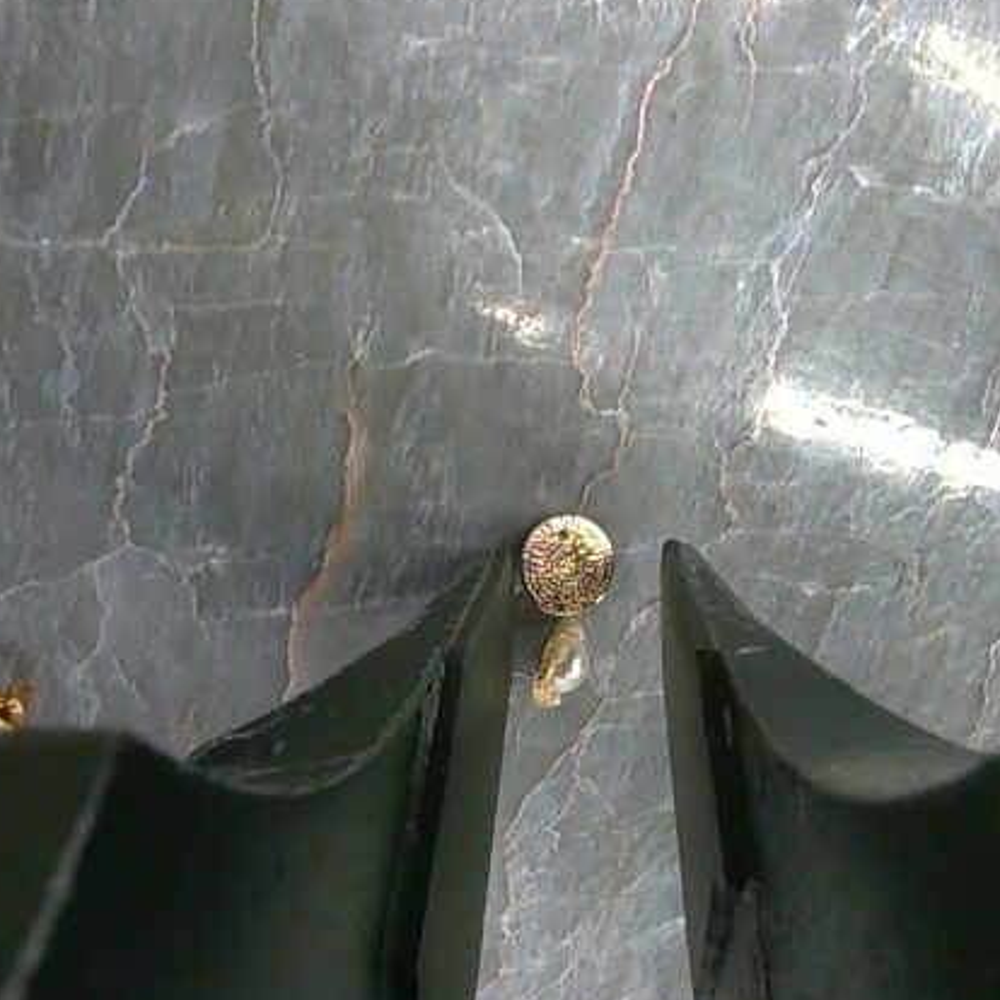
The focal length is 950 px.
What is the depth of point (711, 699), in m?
0.092
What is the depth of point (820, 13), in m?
0.134
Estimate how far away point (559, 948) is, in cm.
19.8
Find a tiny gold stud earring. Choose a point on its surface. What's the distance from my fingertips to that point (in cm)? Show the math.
Where the fingertips would meet: pixel (583, 569), depth ≈ 14.9 cm
Tiny gold stud earring: pixel (566, 556), depth ≈ 15.3 cm
Forward = object depth − fingertip depth = 15.3 − 14.9 = 0.4 cm
Right of the fingertips ≈ -0.3 cm
Down from the fingertips ≈ -0.2 cm
Straight-line distance = √(forward² + right² + down²) = √(0.4² + (-0.3)² + (-0.2)²) = 0.5 cm
